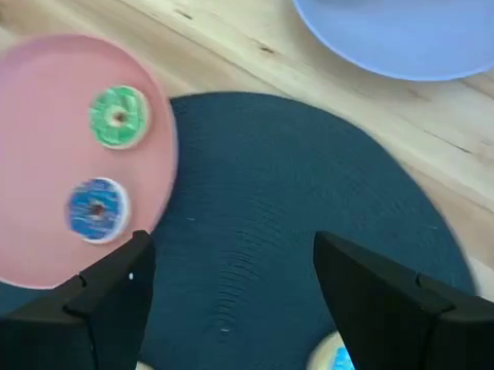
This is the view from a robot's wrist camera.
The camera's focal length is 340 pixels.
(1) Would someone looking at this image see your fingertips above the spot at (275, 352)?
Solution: yes
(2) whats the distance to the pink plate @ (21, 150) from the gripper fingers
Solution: 24.2 centimeters
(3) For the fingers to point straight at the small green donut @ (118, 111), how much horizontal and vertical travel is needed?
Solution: left: 7.5 centimeters; up: 2.0 centimeters
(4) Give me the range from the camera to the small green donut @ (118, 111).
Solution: 25.7 centimeters
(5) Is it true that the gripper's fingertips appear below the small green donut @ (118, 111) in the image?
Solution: yes
